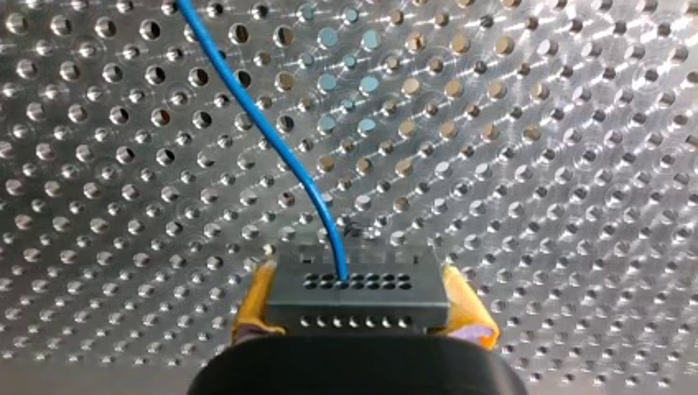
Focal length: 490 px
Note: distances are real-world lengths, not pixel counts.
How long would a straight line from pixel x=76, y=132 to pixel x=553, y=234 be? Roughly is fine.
approximately 251 millimetres
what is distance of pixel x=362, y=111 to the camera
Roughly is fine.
approximately 240 millimetres
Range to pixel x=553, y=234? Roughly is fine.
approximately 266 millimetres
